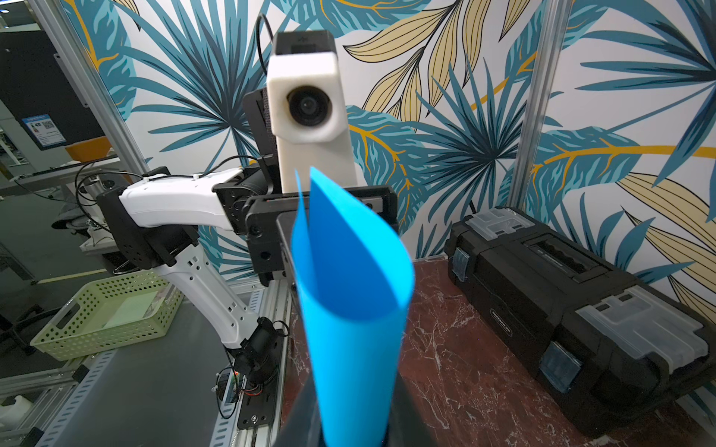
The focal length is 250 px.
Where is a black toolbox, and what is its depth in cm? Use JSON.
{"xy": [615, 346], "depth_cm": 35.2}
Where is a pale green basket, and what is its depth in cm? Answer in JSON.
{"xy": [90, 337], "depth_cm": 64.4}
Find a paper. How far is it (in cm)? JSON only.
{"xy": [56, 138], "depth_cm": 64.7}
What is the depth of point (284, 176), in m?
0.159
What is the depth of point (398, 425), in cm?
6.2
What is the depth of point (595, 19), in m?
0.493
